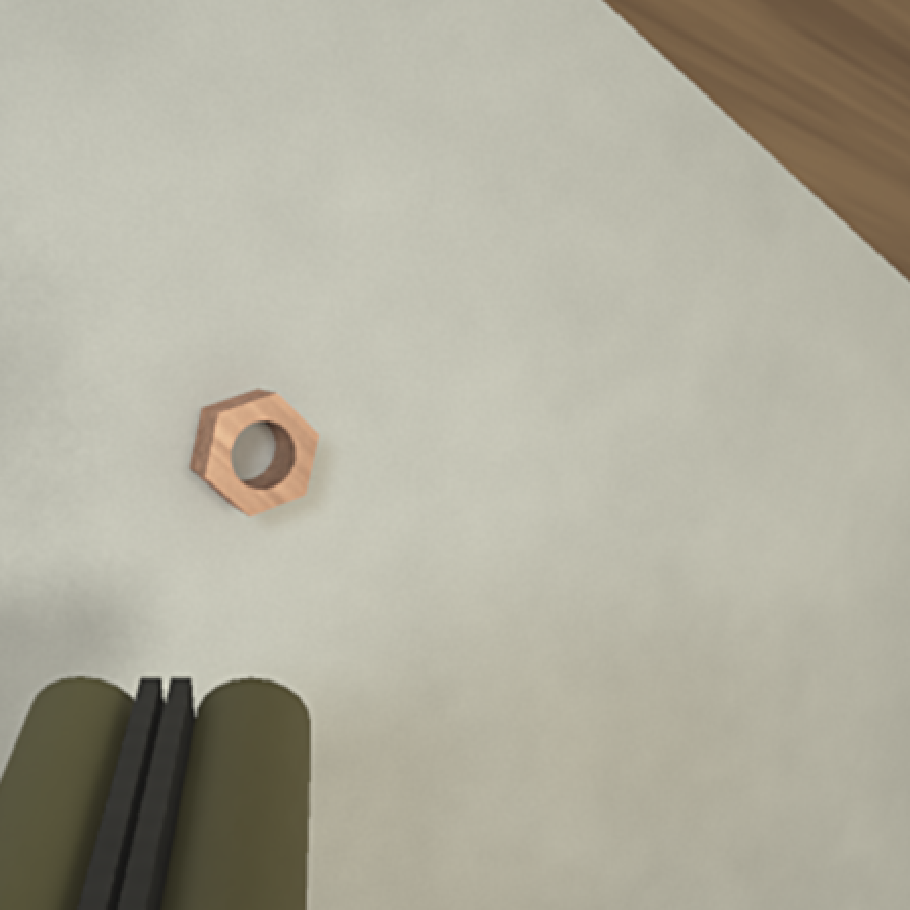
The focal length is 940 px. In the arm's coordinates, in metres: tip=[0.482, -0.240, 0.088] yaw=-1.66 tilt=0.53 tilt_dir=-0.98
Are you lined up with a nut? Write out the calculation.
Nut: pixel (285, 460)
Spot straight below the gripper: (77, 586)
Gap right in the picture ≈ 0.037 m
Gap up in the picture ≈ 0.021 m
Picture right, in the arm's axes = (cos(yaw), sin(yaw)) = (cos(-1.66), sin(-1.66)) = (-0.089, -0.996)
Picture up, in the arm's axes = (-sin(yaw), cos(yaw)) = (0.996, -0.089)
Move = gap right × picture right + gap up × picture up = 0.037 × (-0.089, -0.996) + 0.021 × (0.996, -0.089) = (0.018, -0.039) m
New position = tip + move = (0.482, -0.240) + (0.018, -0.039) = (0.500, -0.279) m
Length of the move = √(0.018² + (-0.039)²) = 0.043 m
Lined up (within 0.02 m)? 0.043 ≥ 0.02, so no
